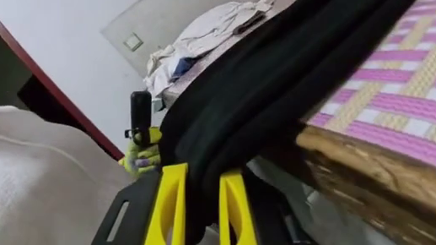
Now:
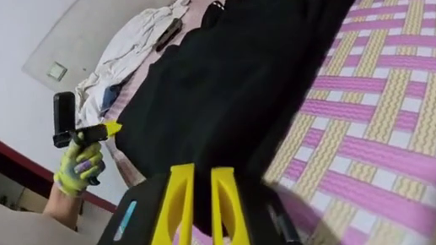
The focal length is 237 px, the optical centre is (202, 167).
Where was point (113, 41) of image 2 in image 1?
[194, 23]
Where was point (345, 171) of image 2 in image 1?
out of view
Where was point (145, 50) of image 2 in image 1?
[225, 34]
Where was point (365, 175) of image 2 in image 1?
out of view
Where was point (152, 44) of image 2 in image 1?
[233, 29]
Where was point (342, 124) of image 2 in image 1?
[431, 16]
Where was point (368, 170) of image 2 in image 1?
out of view
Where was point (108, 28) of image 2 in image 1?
[189, 14]
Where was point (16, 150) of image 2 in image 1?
[75, 106]
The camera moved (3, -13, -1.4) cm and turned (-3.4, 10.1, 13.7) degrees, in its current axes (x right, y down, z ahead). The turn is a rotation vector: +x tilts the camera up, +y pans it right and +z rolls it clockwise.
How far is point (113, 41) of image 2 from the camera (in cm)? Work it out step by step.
Match in image 1: (194, 23)
Lens distortion: too large to triangulate
Depth by eye ≈ 100.9 cm
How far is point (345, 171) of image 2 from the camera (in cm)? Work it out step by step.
Match in image 1: out of view, so can't triangulate
Depth by eye ≈ 12.4 cm
